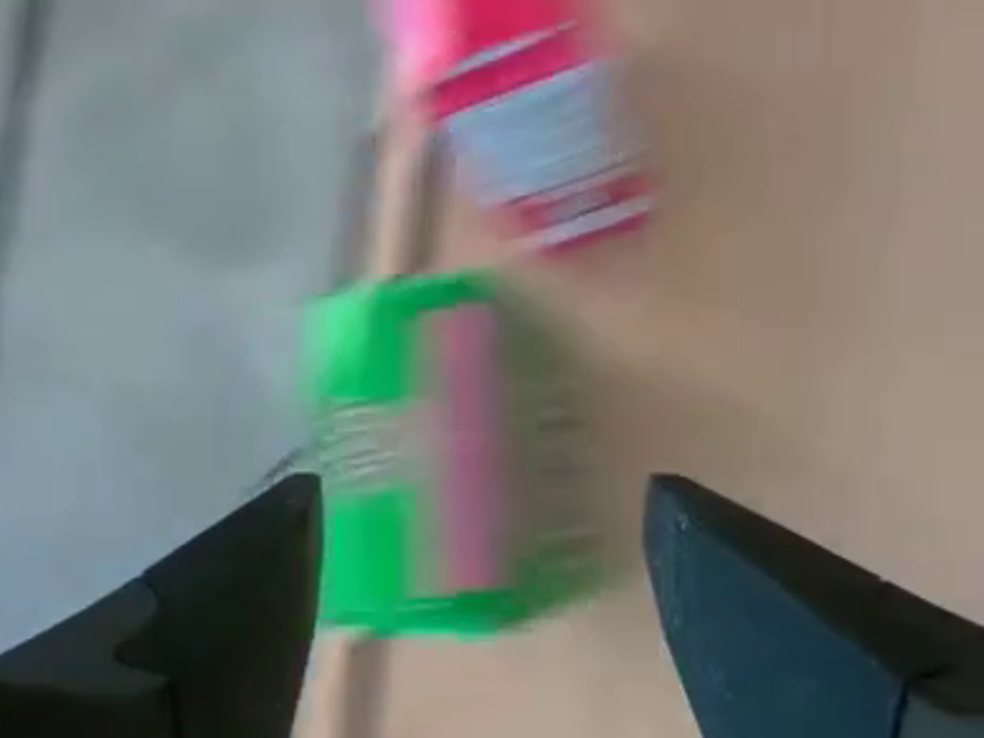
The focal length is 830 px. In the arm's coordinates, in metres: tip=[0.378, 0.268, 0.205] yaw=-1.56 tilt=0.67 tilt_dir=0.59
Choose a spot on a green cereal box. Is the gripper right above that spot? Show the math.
Green cereal box: at (442, 457)
Where the gripper would land: (663, 529)
Offset right in the image ≈ -0.024 m
Offset up in the image ≈ 0.012 m
Image right, in the arm's axes = (cos(yaw), sin(yaw)) = (cos(-1.56), sin(-1.56)) = (0.011, -1.000)
Image up, in the arm's axes = (-sin(yaw), cos(yaw)) = (1.000, 0.011)
Move = offset right × image right + offset up × image up = -0.024 × (0.011, -1.000) + 0.012 × (1.000, 0.011) = (0.012, 0.024) m
New position = tip + move = (0.378, 0.268) + (0.012, 0.024) = (0.390, 0.292) m
Distance to move = √(0.012² + 0.024²) = 0.027 m
Lined up (within 0.02 m)? 0.027 ≥ 0.02, so no
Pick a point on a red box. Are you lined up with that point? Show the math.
Red box: at (521, 84)
Where the gripper would land: (663, 529)
Offset right in the image ≈ -0.008 m
Offset up in the image ≈ 0.088 m
Image right, in the arm's axes = (cos(yaw), sin(yaw)) = (cos(-1.56), sin(-1.56)) = (0.011, -1.000)
Image up, in the arm's axes = (-sin(yaw), cos(yaw)) = (1.000, 0.011)
Move = offset right × image right + offset up × image up = -0.008 × (0.011, -1.000) + 0.088 × (1.000, 0.011) = (0.088, 0.009) m
New position = tip + move = (0.378, 0.268) + (0.088, 0.009) = (0.466, 0.277) m
Distance to move = √(0.088² + 0.009²) = 0.088 m
Lined up (within 0.02 m)? 0.088 ≥ 0.02, so no
